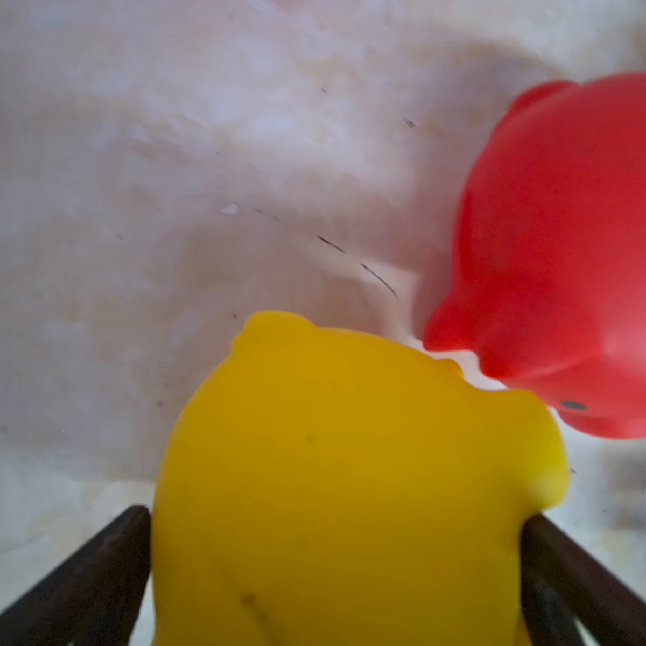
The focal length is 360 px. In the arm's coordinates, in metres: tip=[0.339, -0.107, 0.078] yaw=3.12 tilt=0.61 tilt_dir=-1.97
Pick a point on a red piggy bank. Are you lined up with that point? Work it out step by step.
Red piggy bank: at (643, 274)
Spot straight below the gripper: (326, 525)
Gap right in the image ≈ 0.083 m
Gap up in the image ≈ 0.062 m
Image right, in the arm's axes = (cos(yaw), sin(yaw)) = (cos(3.12), sin(3.12)) = (-1.000, 0.022)
Image up, in the arm's axes = (-sin(yaw), cos(yaw)) = (-0.022, -1.000)
Move = gap right × image right + gap up × image up = 0.083 × (-1.000, 0.022) + 0.062 × (-0.022, -1.000) = (-0.084, -0.060) m
Goal = tip + move = (0.339, -0.107) + (-0.084, -0.060) = (0.255, -0.167) m
Distance to move = √((-0.084)² + (-0.060)²) = 0.103 m
Lined up (within 0.02 m)? 0.103 ≥ 0.02, so no
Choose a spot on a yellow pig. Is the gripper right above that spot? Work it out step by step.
Yellow pig: at (356, 481)
Spot straight below the gripper: (326, 525)
Gap right in the image ≈ 0.000 m
Gap up in the image ≈ 0.019 m
Image right, in the arm's axes = (cos(yaw), sin(yaw)) = (cos(3.12), sin(3.12)) = (-1.000, 0.022)
Image up, in the arm's axes = (-sin(yaw), cos(yaw)) = (-0.022, -1.000)
Move = gap right × image right + gap up × image up = 0.000 × (-1.000, 0.022) + 0.019 × (-0.022, -1.000) = (0.000, -0.019) m
Goal = tip + move = (0.339, -0.107) + (0.000, -0.019) = (0.339, -0.126) m
Distance to move = √(0.000² + (-0.019)²) = 0.019 m
Lined up (within 0.02 m)? 0.019 < 0.02, so yes
